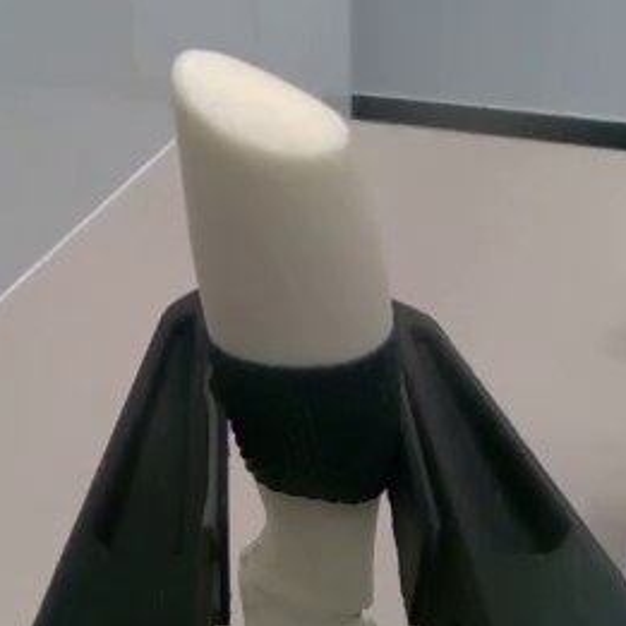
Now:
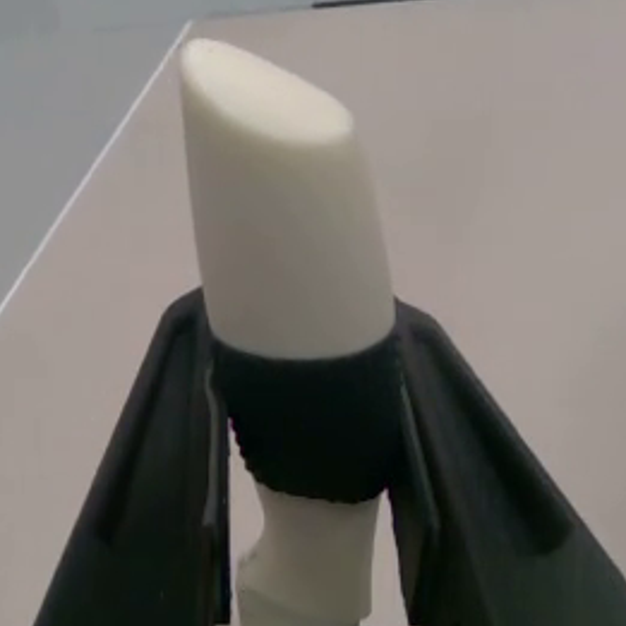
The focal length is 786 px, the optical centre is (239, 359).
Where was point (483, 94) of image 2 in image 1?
[443, 226]
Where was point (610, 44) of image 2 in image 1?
[572, 202]
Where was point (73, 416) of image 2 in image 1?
out of view
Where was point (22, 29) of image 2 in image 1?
[31, 99]
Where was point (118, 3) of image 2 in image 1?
[137, 84]
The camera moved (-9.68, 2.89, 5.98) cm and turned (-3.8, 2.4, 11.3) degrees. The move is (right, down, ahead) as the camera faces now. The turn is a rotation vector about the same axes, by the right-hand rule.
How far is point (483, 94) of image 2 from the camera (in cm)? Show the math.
Match in image 1: (443, 226)
Lens distortion: small
Corrected for the turn = (443, 226) rotated by (3.8, -2.4, -11.3) degrees = (376, 139)
Shift in x = 376 - 483 = -107 px
Pixels from centre = 376 - 239 = 137 px
Depth = (focal length * move right - pixels from centre * move ahead) / shift = (786 * (-9.68) - 137 * 5.98) / (-107) = (-7608.48 - 819.26) / (-107) = -8427.74 / (-107) = 78.8 cm
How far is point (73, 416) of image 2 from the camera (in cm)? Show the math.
Match in image 1: out of view, so can't triangulate
Depth ≈ 56.6 cm
